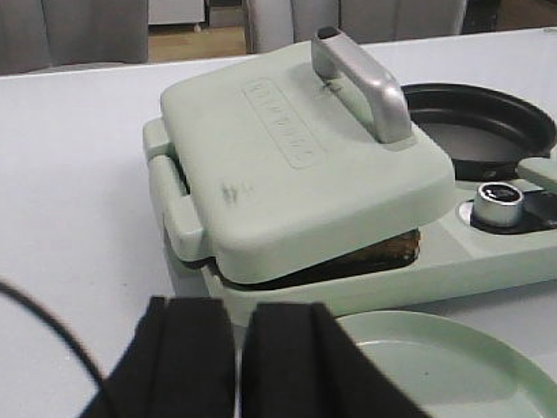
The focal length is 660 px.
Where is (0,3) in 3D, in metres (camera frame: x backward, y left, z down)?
(-1.536, 0.654, -0.484)

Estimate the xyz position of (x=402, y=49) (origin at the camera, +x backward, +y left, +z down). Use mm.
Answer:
(-984, -182, -235)

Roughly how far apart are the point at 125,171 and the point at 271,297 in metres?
0.294

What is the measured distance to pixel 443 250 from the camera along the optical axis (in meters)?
0.464

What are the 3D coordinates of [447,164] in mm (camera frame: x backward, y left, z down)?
(-425, -106, -28)

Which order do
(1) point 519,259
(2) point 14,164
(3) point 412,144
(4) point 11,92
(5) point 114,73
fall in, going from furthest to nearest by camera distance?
(5) point 114,73, (4) point 11,92, (2) point 14,164, (1) point 519,259, (3) point 412,144

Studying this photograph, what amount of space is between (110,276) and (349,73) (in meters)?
0.240

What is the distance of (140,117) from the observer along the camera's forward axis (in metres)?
0.769

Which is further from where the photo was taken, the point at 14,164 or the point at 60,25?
the point at 60,25

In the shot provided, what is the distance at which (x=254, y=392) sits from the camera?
93 mm

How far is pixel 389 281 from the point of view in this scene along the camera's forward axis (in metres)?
0.446

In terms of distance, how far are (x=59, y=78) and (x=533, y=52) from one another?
67.2 cm

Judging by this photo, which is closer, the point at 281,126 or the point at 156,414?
the point at 156,414

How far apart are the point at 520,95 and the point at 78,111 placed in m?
0.545

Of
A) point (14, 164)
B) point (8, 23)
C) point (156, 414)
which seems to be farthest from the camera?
point (8, 23)

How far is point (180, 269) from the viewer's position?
0.517 m

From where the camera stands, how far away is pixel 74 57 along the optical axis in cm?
170.2

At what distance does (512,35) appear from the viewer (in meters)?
1.051

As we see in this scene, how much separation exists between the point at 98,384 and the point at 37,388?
9.5 cm

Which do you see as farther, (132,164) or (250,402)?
(132,164)

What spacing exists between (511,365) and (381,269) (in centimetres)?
9.9

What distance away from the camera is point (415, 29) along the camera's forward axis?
1423mm

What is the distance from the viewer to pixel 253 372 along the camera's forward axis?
9.8 centimetres
